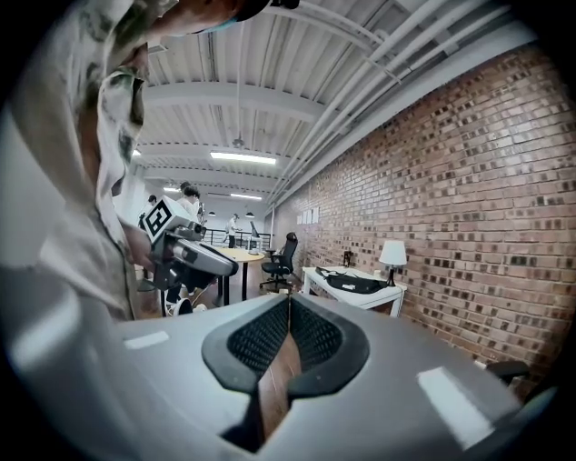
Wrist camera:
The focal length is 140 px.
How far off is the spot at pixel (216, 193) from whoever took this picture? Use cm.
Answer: That's 482.8 centimetres.
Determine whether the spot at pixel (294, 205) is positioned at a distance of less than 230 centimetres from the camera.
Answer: no
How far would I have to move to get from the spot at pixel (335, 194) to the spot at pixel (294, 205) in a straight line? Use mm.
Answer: Straight line: 1949 millimetres.
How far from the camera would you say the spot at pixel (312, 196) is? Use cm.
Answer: It's roughly 277.8 centimetres from the lens.
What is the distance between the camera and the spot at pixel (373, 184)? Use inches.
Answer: The depth is 49.9 inches.
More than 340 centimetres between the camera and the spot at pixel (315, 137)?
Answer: no
